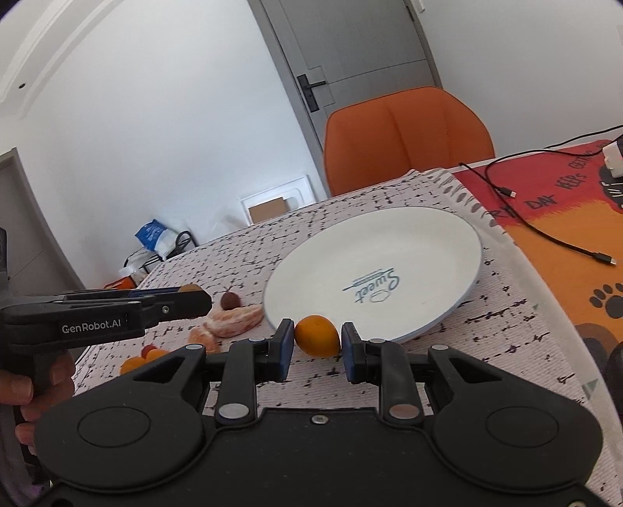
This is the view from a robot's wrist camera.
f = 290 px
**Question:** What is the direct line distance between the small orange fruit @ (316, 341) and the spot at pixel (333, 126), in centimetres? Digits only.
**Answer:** 72.9

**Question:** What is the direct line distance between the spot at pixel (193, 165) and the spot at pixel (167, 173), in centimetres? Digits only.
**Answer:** 22.2

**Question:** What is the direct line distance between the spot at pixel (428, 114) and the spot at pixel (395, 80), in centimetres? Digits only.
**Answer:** 94.9

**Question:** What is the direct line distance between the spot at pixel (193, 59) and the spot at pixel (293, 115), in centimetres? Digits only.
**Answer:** 77.0

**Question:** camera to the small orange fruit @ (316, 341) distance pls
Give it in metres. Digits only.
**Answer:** 0.124

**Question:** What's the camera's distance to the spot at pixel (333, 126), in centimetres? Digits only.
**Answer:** 73.6

